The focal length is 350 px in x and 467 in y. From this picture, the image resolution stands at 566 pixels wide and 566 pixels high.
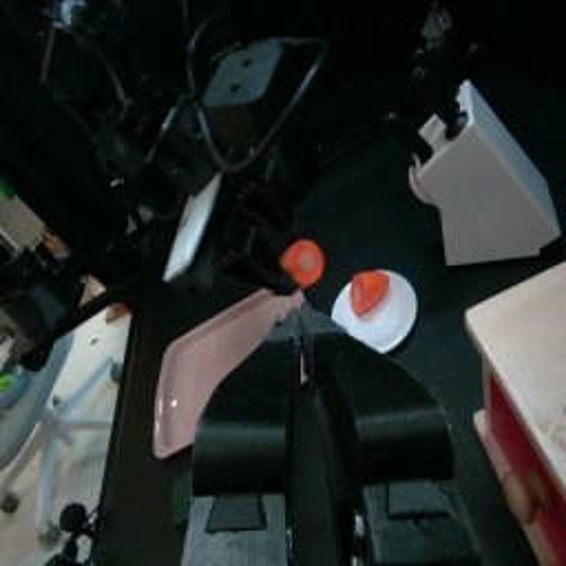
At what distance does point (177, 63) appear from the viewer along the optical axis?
63.7cm

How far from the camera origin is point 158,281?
753mm

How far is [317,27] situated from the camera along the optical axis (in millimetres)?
659

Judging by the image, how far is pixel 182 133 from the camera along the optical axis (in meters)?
0.248

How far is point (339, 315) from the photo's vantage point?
0.446 meters

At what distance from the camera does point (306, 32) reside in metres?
0.659
